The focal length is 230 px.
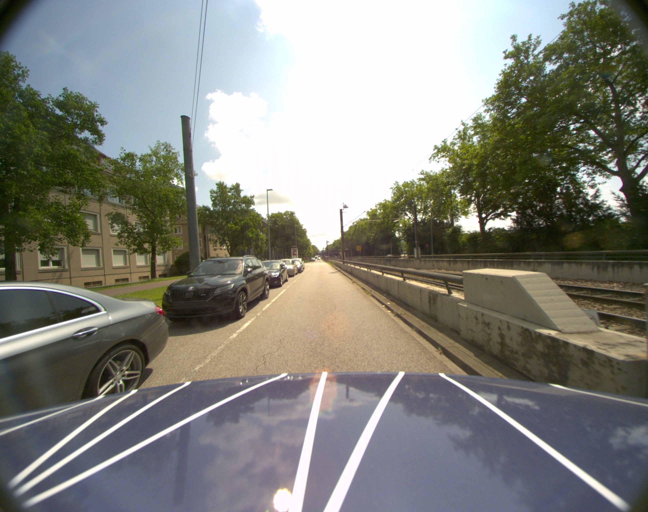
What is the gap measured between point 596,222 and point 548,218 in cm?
313

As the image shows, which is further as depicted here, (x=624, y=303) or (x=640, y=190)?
(x=640, y=190)

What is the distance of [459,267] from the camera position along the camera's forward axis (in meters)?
18.2

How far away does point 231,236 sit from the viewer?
4193 cm

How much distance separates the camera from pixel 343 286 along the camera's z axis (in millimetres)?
12806

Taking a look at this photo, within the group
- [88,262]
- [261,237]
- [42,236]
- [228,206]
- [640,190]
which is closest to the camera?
[42,236]

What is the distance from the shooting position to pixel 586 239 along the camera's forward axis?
1864 cm

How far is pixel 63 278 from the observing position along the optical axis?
20138 millimetres

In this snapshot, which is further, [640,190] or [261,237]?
[261,237]

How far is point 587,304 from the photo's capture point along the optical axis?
6.52 metres

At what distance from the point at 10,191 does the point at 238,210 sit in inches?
1253

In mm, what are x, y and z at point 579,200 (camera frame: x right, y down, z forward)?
(22711, -5175, 20334)

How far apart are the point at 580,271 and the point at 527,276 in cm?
250

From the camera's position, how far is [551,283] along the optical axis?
436 inches

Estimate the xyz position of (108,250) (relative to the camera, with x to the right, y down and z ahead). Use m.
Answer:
(-23.40, -0.84, 24.53)

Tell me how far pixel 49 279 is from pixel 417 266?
112ft

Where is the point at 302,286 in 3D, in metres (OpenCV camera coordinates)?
(-1.27, 1.58, 12.73)

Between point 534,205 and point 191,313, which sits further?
point 534,205

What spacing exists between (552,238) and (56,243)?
125 feet

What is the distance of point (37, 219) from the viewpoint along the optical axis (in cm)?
1143

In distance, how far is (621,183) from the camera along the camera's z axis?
52.8 ft

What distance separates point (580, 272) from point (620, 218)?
11.4 metres

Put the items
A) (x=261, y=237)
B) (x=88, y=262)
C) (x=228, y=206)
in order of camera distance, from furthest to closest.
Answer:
(x=261, y=237) → (x=228, y=206) → (x=88, y=262)
